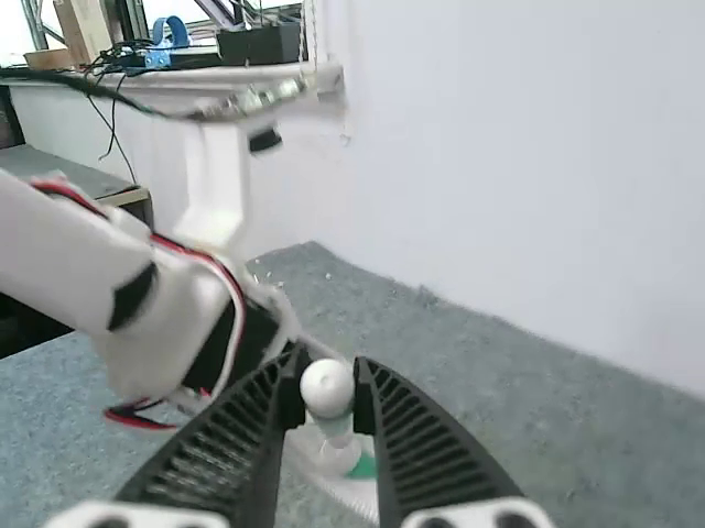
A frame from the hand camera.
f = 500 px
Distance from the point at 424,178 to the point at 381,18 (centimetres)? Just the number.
19.9
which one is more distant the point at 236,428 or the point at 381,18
point at 381,18
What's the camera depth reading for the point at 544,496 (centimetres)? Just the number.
34.0
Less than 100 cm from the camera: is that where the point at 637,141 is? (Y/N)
Y.
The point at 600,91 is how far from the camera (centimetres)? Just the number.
44.9
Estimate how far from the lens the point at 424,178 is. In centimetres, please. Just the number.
63.6
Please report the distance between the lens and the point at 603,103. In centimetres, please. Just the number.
45.0
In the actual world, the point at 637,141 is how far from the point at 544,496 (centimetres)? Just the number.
30.8
